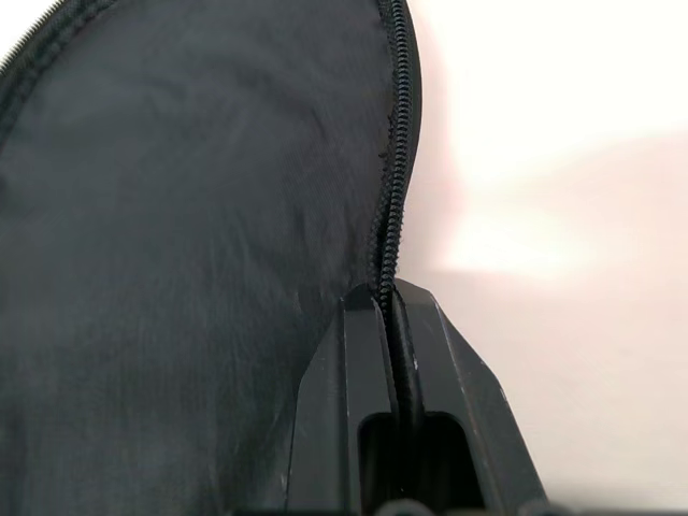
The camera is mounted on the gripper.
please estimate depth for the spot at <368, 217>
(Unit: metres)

0.103

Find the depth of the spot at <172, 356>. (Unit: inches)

4.1

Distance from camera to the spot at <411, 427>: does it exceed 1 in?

Yes.

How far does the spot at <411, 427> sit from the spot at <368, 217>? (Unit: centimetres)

5.3

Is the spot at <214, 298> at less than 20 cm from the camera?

Yes.

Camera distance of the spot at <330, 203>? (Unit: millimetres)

109

